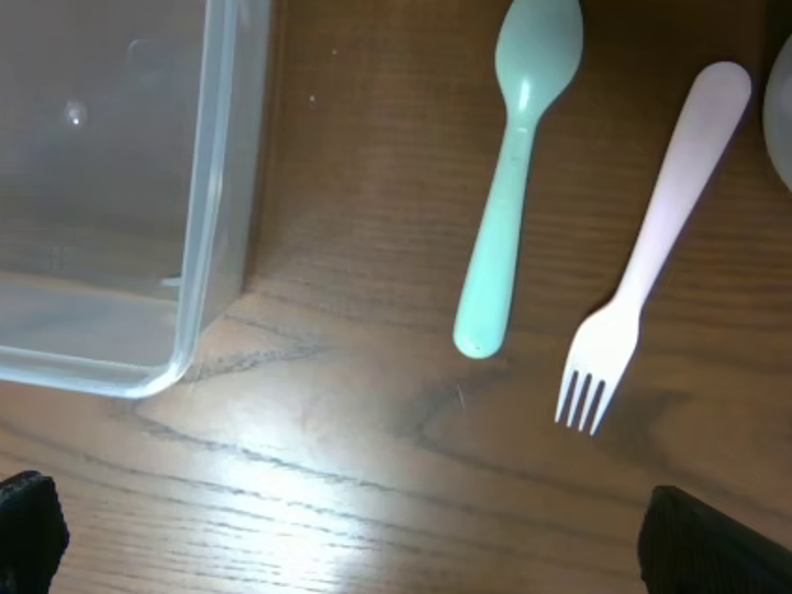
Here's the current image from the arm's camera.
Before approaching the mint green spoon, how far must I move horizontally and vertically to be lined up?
Approximately 7.8 cm right and 6.8 cm up.
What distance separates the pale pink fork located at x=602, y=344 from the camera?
26.1 cm or so.
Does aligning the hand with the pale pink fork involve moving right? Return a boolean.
true
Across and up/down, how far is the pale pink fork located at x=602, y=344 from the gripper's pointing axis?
It's 11.1 cm right and 5.2 cm down in the gripper's frame.
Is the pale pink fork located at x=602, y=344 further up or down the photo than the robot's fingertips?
In the photo, the pale pink fork located at x=602, y=344 appears further up.
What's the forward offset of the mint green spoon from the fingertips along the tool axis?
Something like 19.1 cm.
